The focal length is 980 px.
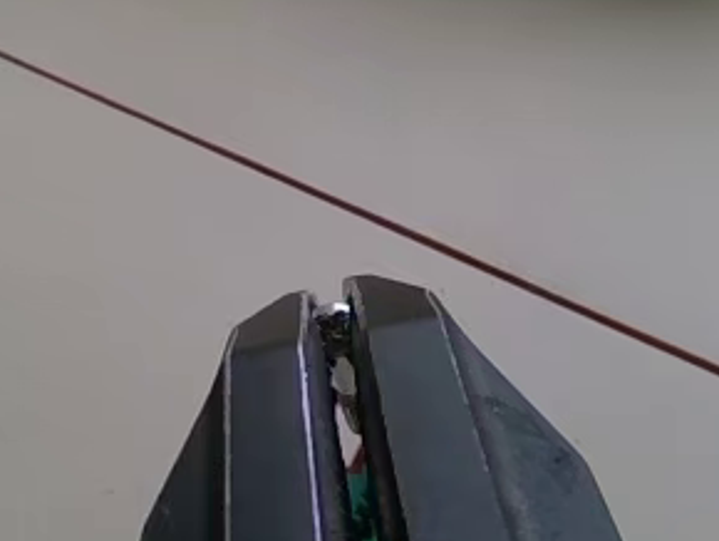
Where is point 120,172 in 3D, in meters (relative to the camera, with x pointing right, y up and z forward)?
(-0.058, 0.023, 0.229)

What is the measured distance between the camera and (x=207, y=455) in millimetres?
73

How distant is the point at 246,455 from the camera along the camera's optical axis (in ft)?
0.23

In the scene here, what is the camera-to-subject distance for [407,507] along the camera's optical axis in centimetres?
6.6

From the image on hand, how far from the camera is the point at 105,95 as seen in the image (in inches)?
9.94

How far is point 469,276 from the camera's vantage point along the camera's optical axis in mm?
196

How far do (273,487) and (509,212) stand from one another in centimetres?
14.7

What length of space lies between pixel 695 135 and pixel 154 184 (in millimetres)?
123

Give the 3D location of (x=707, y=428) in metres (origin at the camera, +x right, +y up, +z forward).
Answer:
(0.058, -0.027, 0.169)

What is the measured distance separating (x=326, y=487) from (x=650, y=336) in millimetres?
127

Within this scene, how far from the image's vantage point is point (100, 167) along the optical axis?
0.23 meters

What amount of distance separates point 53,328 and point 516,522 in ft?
0.49

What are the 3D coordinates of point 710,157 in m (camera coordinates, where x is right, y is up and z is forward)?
(0.076, 0.024, 0.219)

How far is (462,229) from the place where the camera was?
20.5cm

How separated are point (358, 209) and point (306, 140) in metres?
0.03

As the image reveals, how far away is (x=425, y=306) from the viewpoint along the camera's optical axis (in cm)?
8.6

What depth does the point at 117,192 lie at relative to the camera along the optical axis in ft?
0.73
